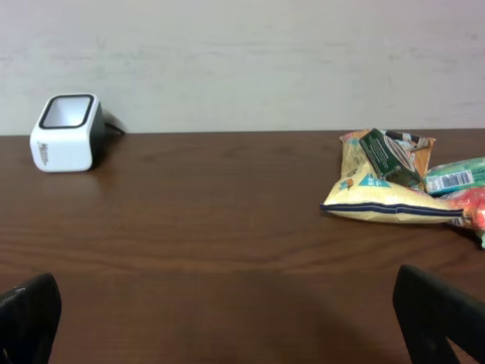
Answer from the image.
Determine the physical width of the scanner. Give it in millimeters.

108

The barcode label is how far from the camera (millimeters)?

403

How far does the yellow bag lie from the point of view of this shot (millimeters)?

360

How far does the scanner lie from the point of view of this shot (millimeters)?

479

